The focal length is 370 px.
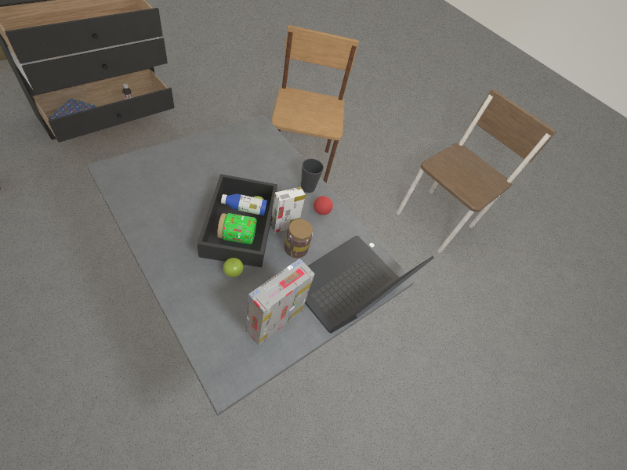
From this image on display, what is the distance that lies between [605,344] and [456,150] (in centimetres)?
147.8

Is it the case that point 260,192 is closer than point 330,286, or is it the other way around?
point 330,286

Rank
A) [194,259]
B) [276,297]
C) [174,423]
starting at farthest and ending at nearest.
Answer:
[174,423] > [194,259] > [276,297]

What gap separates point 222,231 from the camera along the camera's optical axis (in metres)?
1.161

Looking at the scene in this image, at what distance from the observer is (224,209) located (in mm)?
1294

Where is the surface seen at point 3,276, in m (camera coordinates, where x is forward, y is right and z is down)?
(1.869, -1.558, 0.211)

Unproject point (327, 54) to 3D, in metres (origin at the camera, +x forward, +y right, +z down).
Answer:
(2.244, 0.083, -1.090)

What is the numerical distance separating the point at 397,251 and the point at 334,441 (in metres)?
1.182

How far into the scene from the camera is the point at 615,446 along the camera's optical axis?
190.0 cm

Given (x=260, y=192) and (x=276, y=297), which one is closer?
(x=276, y=297)

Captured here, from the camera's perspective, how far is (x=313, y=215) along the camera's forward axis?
1350mm

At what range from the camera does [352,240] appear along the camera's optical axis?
1299mm

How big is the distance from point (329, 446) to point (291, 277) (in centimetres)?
114.2

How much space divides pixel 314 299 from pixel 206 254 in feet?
1.192

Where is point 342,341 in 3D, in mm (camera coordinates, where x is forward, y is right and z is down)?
(1978, 156, 565)

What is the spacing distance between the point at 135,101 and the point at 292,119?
1.013 meters

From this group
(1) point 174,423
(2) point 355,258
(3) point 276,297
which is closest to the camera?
(3) point 276,297

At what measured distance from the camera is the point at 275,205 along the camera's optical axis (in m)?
1.186

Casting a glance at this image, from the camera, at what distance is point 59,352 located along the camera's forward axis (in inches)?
67.41

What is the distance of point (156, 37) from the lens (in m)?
2.172

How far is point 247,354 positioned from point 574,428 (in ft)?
6.205

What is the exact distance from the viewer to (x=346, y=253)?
49.74 inches

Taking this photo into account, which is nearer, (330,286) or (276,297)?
(276,297)
